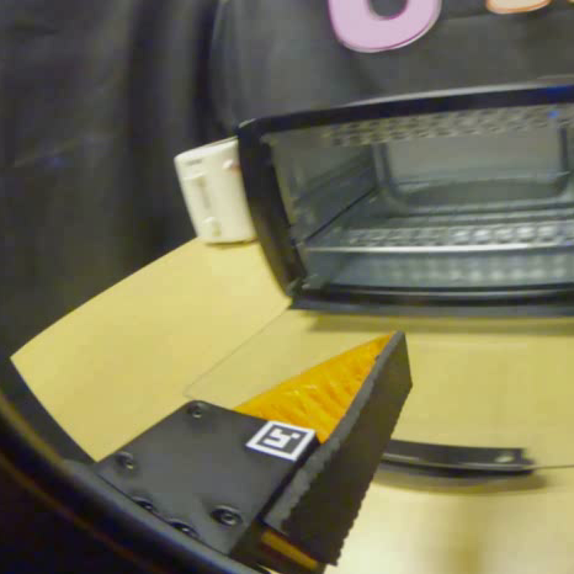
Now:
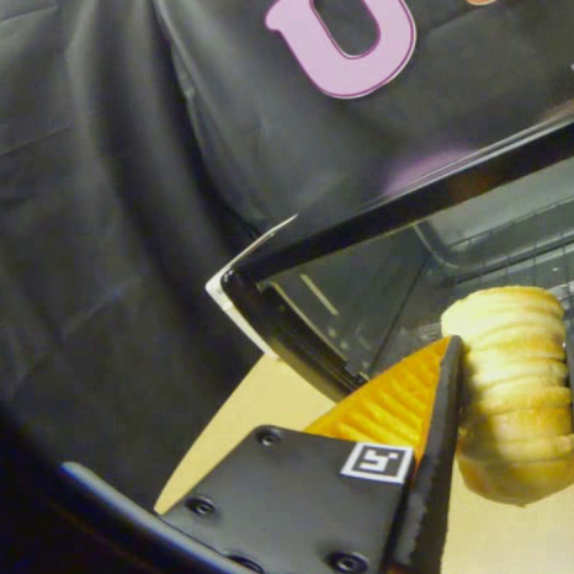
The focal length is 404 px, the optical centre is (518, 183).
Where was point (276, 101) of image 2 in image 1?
[295, 33]
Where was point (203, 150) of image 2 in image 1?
[212, 54]
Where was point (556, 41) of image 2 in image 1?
[544, 62]
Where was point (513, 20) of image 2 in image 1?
[517, 33]
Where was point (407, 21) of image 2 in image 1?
[433, 4]
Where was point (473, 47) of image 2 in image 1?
[476, 44]
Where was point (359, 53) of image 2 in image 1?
[383, 16]
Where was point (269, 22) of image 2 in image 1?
out of view
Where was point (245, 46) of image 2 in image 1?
out of view
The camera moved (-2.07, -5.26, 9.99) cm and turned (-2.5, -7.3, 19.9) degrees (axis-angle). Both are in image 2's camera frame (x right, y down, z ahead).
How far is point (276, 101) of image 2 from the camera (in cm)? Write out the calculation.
In image 1: (295, 33)
Lens distortion: too large to triangulate
Depth ≈ 69.2 cm
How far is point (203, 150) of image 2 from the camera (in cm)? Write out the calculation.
In image 1: (212, 54)
Lens distortion: too large to triangulate
Depth ≈ 71.3 cm
